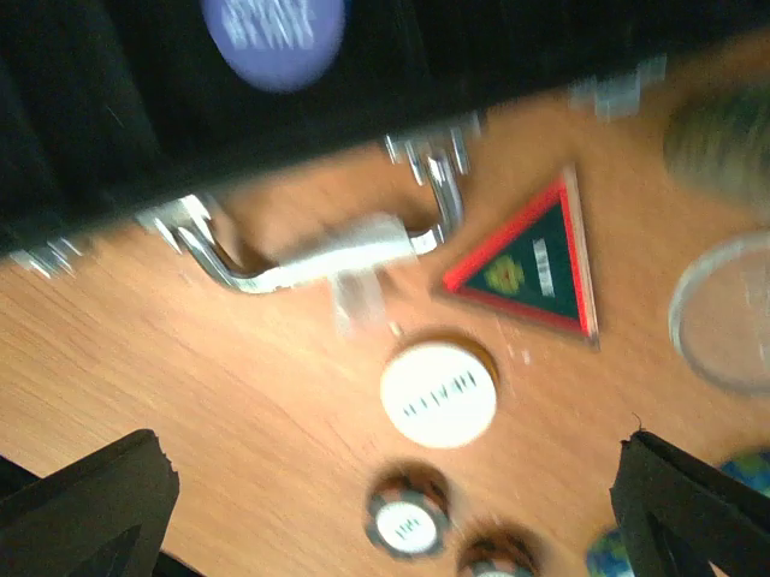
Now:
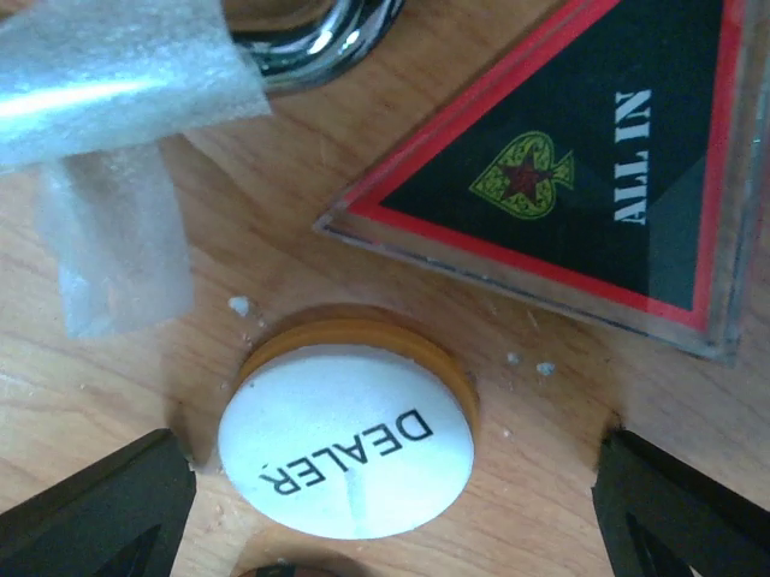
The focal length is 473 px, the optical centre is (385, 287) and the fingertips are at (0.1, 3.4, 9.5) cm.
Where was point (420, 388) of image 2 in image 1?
[470, 362]
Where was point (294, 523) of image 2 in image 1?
[412, 437]
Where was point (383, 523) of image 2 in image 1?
[454, 433]
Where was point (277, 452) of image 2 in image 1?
[406, 393]
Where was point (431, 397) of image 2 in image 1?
[475, 366]
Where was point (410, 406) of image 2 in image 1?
[466, 370]
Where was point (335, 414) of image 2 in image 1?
[433, 374]
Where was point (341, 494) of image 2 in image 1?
[435, 416]
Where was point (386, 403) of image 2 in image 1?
[456, 368]
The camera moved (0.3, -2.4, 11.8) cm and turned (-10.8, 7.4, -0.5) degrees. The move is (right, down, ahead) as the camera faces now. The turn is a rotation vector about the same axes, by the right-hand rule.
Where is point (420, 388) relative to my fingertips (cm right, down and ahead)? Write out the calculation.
Same point in image 1: (470, 362)
Lens distortion: small
With the camera's turn undone = (470, 362) rotated by (10.8, -7.4, 0.5) degrees = (407, 272)
Shift in y = 272 - 388 = -116 px
Pixels from centre = 272 - 287 = -15 px
Depth = (focal length * move down - pixels from centre * move ahead) / shift = (473 * (-2.4) - (-15) * 11.8) / (-116) = (-1135.2 - (-177)) / (-116) = -958.2 / (-116) = 8.3 cm
Right of the camera = (x - centre x) * depth / focal length = (420 - 385) * 8.3 / 473 = 0.6 cm
Down from the camera = (y - centre y) * depth / focal length = (388 - 287) * 8.3 / 473 = 1.8 cm
Offset = (right, down, depth) - fingertips = (0.6, 1.8, 8.3) - (0.1, 3.4, 9.5) = (0.5, -1.6, -1.2) cm
Between the fingers? no
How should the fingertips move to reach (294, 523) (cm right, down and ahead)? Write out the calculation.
Same point in image 1: (412, 437)
Lens distortion: small
With the camera's turn undone = (412, 437) rotated by (10.8, -7.4, 0.5) degrees = (350, 343)
Shift in y = 343 - 523 = -180 px
Pixels from centre = 343 - 287 = 56 px
Depth = (focal length * move down - pixels from centre * move ahead) / shift = (473 * (-2.4) - 56 * 11.8) / (-180) = (-1135.2 - 660.8) / (-180) = -1796 / (-180) = 10.0 cm
Right of the camera = (x - centre x) * depth / focal length = (294 - 385) * 10.0 / 473 = -1.9 cm
Down from the camera = (y - centre y) * depth / focal length = (523 - 287) * 10.0 / 473 = 5.0 cm
Offset = (right, down, depth) - fingertips = (-1.9, 5.0, 10.0) - (0.1, 3.4, 9.5) = (-2.0, 1.6, 0.5) cm
Between the fingers? maybe
